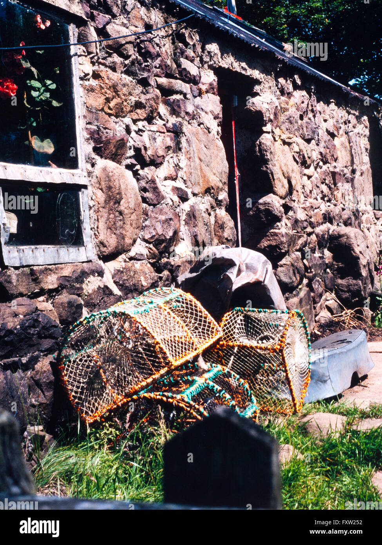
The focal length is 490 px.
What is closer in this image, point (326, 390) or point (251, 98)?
point (326, 390)

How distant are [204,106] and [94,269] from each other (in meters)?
1.98

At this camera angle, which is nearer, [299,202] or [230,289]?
[230,289]

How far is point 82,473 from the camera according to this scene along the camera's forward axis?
7.16 feet

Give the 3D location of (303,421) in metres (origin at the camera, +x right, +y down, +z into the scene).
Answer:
(0.70, 0.92, 3.05)

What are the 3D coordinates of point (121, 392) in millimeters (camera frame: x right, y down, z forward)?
(-388, 672, 2762)

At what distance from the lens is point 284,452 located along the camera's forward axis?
2.51 m

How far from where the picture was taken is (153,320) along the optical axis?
9.54 ft

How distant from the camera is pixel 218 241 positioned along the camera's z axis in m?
4.36

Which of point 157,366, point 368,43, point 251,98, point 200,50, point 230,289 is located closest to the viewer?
point 157,366

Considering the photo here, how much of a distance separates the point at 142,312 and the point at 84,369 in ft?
1.54

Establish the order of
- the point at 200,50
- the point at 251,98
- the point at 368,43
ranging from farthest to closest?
the point at 368,43, the point at 251,98, the point at 200,50

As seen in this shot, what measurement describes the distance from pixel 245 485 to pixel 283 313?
105 inches

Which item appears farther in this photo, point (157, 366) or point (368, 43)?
point (368, 43)

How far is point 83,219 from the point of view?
9.85 feet

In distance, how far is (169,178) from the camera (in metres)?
3.74

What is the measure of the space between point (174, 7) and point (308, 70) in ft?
8.85

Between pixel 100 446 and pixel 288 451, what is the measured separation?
963 millimetres

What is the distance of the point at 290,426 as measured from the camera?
2951mm

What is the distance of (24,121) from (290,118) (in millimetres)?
3518

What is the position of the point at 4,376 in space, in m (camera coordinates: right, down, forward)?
(-0.91, 0.51, 2.40)

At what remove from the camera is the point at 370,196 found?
828cm

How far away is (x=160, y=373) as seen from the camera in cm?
259
